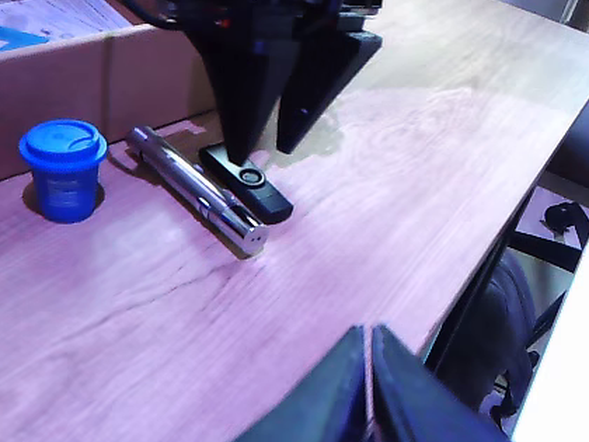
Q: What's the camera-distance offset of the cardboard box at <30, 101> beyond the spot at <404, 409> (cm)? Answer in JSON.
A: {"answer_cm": 23.4}
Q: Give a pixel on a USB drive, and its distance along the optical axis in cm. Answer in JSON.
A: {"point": [248, 180], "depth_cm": 36.0}
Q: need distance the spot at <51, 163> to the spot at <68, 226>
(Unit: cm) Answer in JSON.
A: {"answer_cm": 3.8}
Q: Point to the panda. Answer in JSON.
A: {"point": null}
